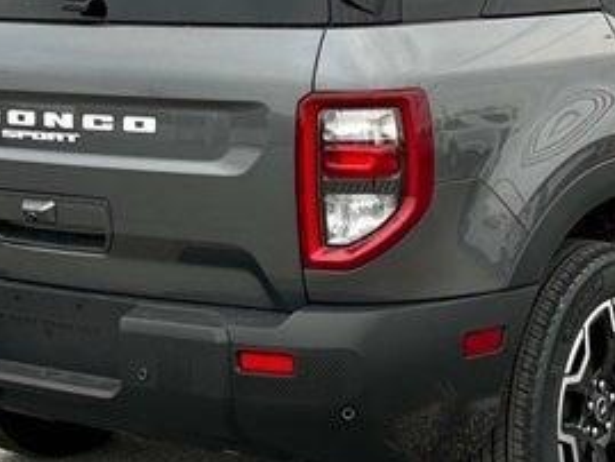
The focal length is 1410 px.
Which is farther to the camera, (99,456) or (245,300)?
(99,456)

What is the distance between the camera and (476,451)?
328 cm

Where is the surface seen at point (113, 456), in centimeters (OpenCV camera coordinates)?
(-61, 70, 449)

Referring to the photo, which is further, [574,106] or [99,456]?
[99,456]

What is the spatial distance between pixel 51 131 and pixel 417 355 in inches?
39.0

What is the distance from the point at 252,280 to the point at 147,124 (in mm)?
418

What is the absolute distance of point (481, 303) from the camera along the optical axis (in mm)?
3076

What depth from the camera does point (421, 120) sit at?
293 centimetres

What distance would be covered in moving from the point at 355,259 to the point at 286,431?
0.40 m

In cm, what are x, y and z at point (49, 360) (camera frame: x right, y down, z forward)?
(-60, 30, 336)

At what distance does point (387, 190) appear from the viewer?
2.93 m

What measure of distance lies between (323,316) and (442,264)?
28 centimetres

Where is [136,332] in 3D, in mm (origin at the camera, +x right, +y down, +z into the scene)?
(-374, 222, 3133)

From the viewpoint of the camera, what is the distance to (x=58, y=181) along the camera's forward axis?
3.26 m

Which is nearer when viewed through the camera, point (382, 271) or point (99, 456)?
point (382, 271)

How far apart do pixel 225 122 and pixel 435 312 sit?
60 cm

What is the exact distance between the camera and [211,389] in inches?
120

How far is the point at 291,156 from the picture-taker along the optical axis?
2.94 metres

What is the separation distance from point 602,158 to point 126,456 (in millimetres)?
1913

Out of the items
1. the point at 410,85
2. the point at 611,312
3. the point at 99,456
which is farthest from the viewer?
the point at 99,456

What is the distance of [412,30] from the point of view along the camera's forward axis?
3007 mm

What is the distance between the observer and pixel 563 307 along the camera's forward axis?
3.25 m

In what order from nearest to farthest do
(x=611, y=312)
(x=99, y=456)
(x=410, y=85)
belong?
(x=410, y=85) → (x=611, y=312) → (x=99, y=456)
